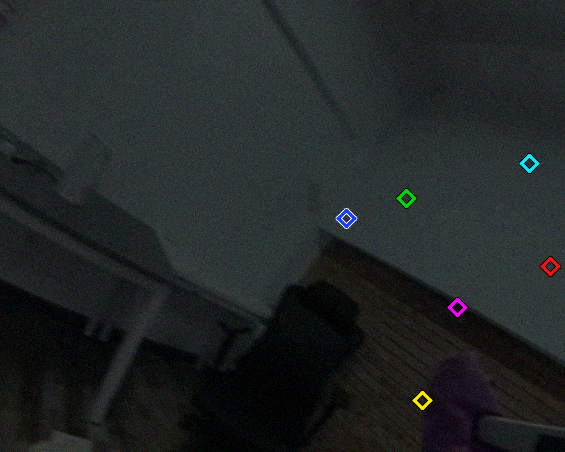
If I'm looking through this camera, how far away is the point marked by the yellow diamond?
Approximately 1.17 metres.

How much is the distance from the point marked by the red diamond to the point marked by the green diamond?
Approximately 1.02 metres.

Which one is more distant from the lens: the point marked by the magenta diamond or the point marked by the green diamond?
The point marked by the green diamond.

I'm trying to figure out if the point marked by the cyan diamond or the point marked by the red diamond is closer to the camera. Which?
The point marked by the red diamond.

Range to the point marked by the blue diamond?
Approximately 2.13 metres.

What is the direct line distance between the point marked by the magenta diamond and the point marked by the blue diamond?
Approximately 1.03 metres.

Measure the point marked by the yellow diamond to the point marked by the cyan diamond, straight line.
Approximately 1.57 metres.

